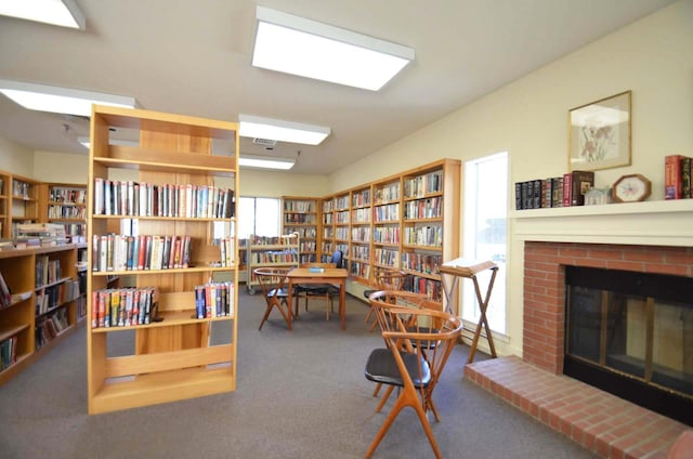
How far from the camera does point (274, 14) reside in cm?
207

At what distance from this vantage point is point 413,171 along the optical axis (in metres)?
4.31

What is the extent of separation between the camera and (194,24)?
2277 millimetres

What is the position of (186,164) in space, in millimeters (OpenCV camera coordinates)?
(-1362, -559, 2623)

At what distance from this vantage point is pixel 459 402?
2414 mm

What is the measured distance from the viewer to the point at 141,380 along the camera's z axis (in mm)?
2521

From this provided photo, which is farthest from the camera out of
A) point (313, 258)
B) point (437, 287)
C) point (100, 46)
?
point (313, 258)

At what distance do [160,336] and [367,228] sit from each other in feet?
12.8

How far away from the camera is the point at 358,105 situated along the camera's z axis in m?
3.69

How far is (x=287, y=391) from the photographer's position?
258 centimetres

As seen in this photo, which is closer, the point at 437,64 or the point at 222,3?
the point at 222,3

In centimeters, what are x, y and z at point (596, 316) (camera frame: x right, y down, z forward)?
(206, 72, 253)

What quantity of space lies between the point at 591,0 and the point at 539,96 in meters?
0.90

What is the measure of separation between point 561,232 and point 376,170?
3.74 m

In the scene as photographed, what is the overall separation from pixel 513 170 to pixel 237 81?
2.92 metres

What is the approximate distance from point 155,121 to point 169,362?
6.42 feet

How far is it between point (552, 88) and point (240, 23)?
2664 millimetres

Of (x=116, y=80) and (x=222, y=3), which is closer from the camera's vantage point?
(x=222, y=3)

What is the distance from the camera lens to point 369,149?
580 centimetres

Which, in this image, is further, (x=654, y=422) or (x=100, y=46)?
(x=100, y=46)

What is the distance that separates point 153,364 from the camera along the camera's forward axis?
2539 mm

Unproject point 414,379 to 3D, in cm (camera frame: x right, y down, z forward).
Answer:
(41, 91, 186)

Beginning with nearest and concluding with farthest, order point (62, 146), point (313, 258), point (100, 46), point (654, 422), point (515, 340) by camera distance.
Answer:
point (654, 422)
point (100, 46)
point (515, 340)
point (62, 146)
point (313, 258)
